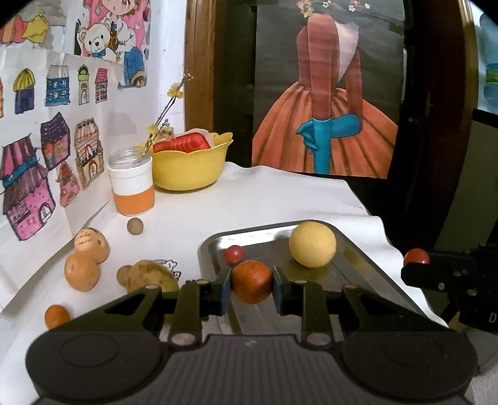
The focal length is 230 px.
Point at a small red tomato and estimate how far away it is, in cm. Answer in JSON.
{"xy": [233, 254], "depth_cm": 28.0}
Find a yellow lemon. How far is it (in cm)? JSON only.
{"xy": [312, 244], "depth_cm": 26.1}
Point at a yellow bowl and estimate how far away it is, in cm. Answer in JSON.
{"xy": [190, 170], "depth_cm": 42.2}
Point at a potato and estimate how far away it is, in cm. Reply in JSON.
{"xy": [149, 276], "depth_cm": 19.3}
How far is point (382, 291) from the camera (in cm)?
23.3
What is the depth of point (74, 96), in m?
0.221
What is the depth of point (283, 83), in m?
0.702
